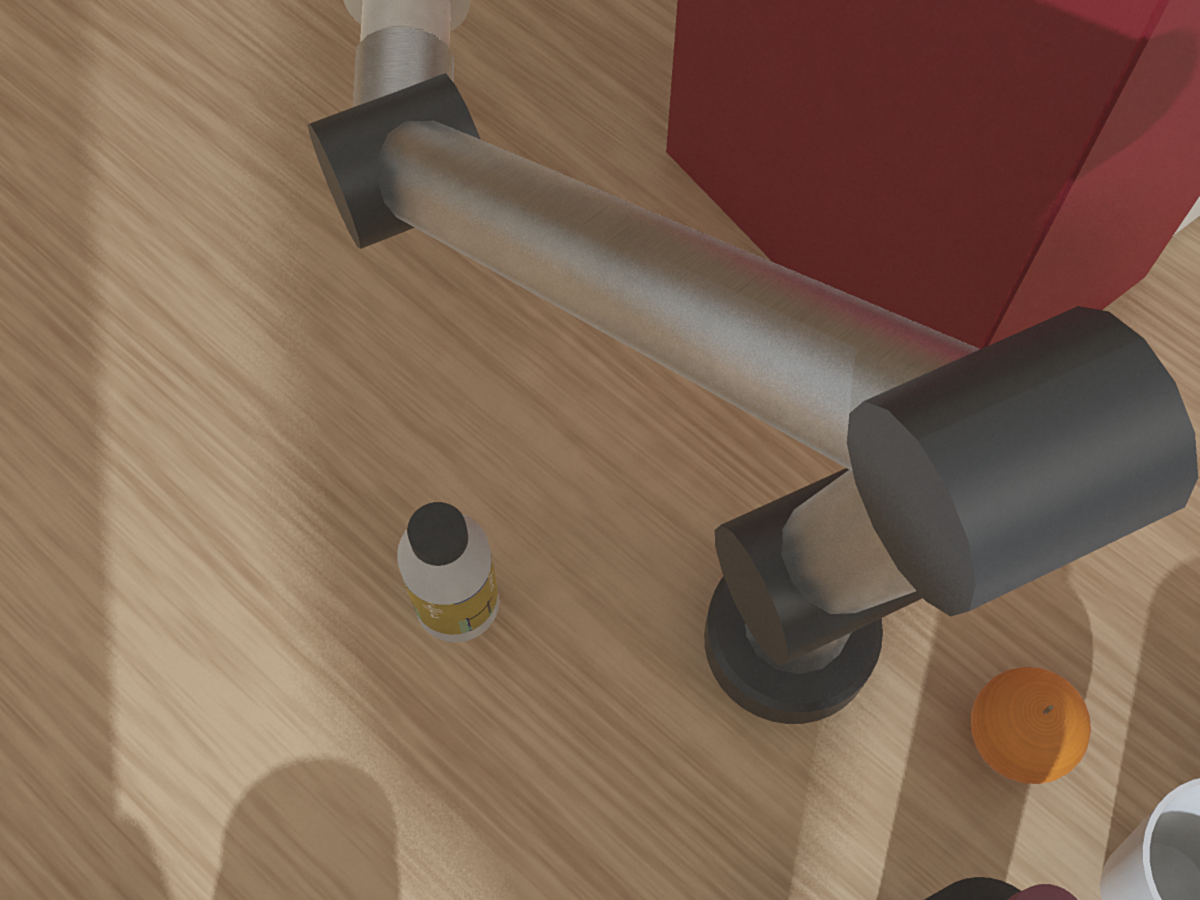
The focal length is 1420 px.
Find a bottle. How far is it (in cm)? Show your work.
Pixel: (448, 572)
Opposite edges: (404, 582), (491, 561)
Size in pixels = sqrt((491 - 404)**2 + (582 - 561)**2) = 89 px
True size ~ 4.6 cm
Distance = focal length * true size / size in pixels = 1420 * 4.6 / 89 = 73.4 cm
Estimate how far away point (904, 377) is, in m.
0.463
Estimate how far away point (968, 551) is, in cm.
41.8
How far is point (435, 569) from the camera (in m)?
0.729
